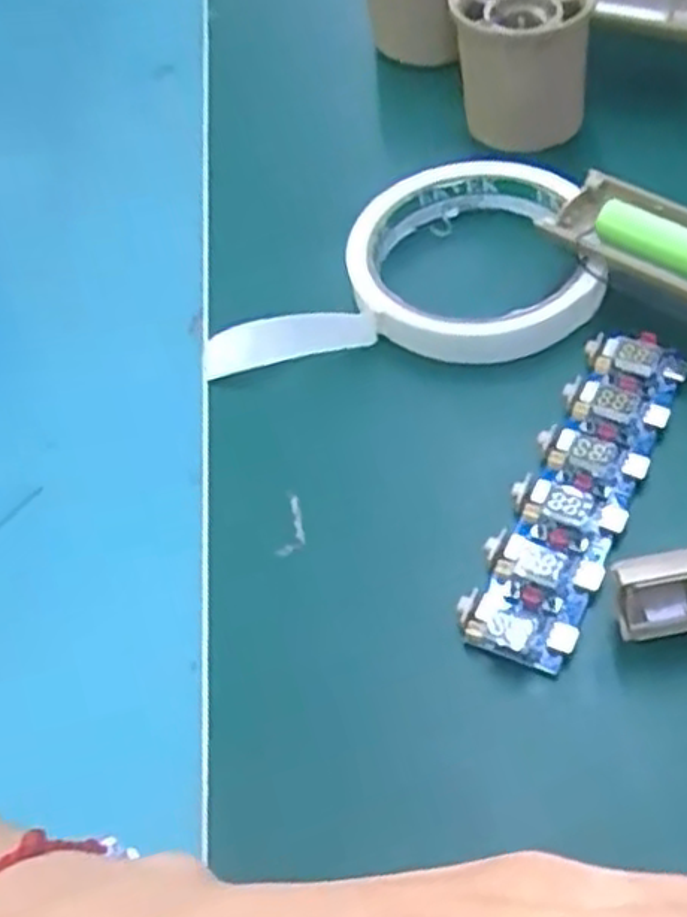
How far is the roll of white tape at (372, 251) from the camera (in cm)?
33.7
